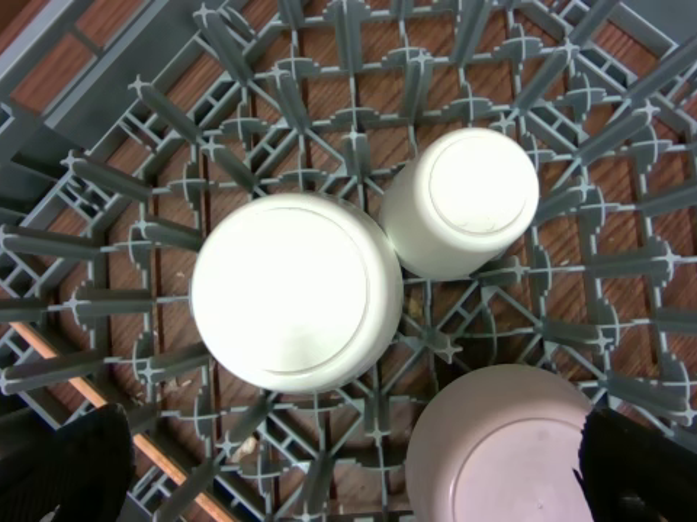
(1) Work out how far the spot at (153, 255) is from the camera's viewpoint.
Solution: about 32.9 centimeters
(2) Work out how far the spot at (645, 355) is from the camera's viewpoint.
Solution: about 31.1 centimeters
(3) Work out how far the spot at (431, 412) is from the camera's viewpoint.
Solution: about 26.2 centimeters
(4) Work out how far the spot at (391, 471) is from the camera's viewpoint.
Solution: about 31.0 centimeters
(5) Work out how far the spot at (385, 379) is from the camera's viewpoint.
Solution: about 31.1 centimeters
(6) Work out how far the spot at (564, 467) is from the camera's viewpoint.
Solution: about 22.1 centimeters
